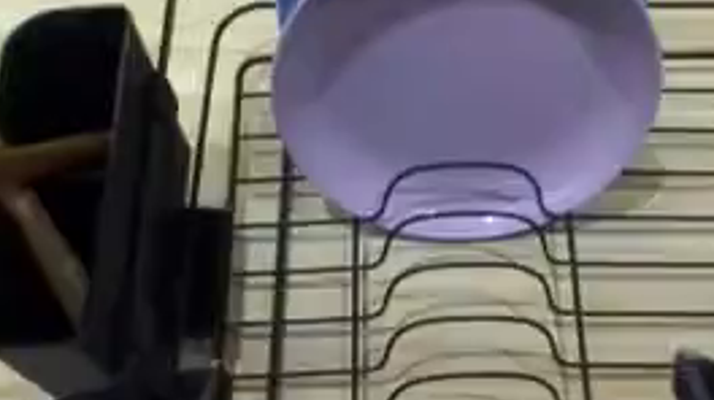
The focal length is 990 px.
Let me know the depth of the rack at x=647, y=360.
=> about 46.7 centimetres
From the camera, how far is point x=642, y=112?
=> about 45.6 centimetres
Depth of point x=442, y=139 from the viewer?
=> about 48.5 centimetres
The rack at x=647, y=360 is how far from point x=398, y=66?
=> about 18.5 centimetres
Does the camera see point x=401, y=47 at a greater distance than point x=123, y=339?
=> yes
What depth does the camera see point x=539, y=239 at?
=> about 50.7 centimetres
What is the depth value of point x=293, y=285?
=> about 49.9 centimetres
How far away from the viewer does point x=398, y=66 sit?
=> about 46.3 centimetres
